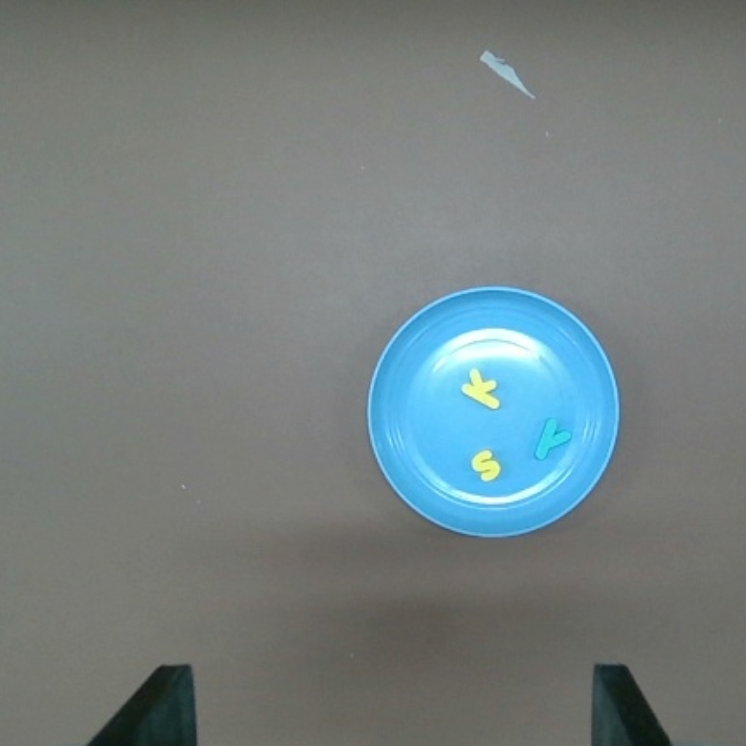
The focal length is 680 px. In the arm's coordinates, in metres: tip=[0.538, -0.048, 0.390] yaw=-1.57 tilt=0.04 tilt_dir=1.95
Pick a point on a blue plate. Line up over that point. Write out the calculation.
Blue plate: pixel (414, 357)
Where the gripper would land: (445, 451)
Gap right in the image ≈ -0.023 m
Gap up in the image ≈ 0.077 m
Image right, in the arm's axes = (cos(yaw), sin(yaw)) = (cos(-1.57), sin(-1.57)) = (0.001, -1.000)
Image up, in the arm's axes = (-sin(yaw), cos(yaw)) = (1.000, 0.001)
Move = gap right × image right + gap up × image up = -0.023 × (0.001, -1.000) + 0.077 × (1.000, 0.001) = (0.077, 0.023) m
Goal = tip + move = (0.538, -0.048) + (0.077, 0.023) = (0.615, -0.025) m
Length of the move = √(0.077² + 0.023²) = 0.080 m
Lined up to begin with (within 0.02 m)? 0.080 ≥ 0.02, so no
